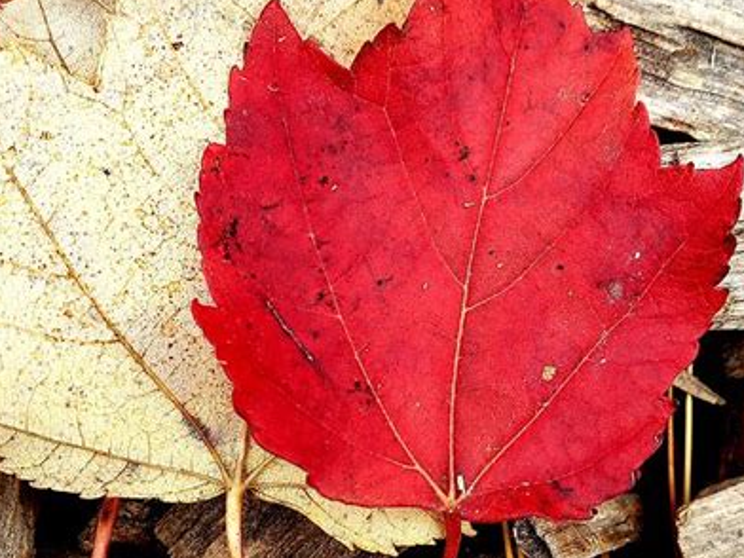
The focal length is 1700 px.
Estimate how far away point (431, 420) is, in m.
0.231
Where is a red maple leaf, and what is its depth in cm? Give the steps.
Location: (458, 255)
Edge pixels: (412, 10), (509, 517)
Span in the image = √((509 - 412)² + (517 - 10)²) = 516 px
Real span ≈ 6.9 cm
Distance = focal length · real span / span in the image = 1700 · 6.9 / 516 = 22.7 cm
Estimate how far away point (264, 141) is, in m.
0.223
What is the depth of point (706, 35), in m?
0.263
